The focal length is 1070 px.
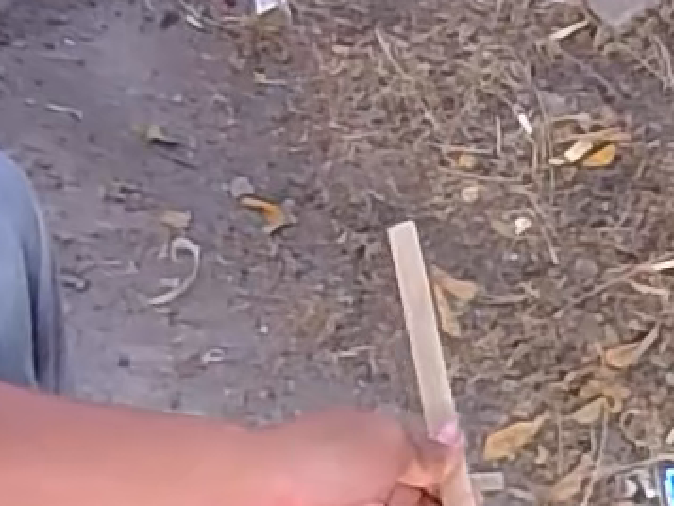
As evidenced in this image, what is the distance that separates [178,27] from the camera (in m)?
1.355

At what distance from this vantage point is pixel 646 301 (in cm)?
108.4

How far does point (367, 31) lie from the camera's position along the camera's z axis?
4.457ft

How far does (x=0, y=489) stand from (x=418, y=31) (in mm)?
1005

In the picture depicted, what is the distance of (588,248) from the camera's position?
3.694 ft

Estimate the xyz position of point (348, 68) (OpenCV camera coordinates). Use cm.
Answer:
(1.5, -22.7, 131.8)

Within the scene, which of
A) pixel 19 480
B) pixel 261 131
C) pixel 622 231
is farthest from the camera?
pixel 261 131

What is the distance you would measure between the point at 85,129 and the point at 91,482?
0.818 meters

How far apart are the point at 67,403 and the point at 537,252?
72.9 centimetres

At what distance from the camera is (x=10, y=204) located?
53.8 centimetres

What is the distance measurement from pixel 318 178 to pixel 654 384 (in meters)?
0.428

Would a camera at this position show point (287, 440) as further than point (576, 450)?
No

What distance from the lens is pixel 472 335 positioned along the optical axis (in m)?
1.073

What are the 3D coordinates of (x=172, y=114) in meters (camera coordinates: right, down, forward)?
(-0.187, -0.162, 1.272)

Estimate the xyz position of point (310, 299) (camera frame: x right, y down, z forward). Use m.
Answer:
(-0.024, 0.045, 1.102)

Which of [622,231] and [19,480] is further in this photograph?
[622,231]

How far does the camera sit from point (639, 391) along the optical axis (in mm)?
1022

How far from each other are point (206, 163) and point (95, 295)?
0.217 meters

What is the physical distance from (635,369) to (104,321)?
0.511m

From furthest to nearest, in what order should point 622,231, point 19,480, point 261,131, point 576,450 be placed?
point 261,131 > point 622,231 > point 576,450 > point 19,480

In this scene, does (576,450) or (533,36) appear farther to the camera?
(533,36)

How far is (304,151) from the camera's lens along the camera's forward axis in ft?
4.040

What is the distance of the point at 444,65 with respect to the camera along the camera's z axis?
1300 mm
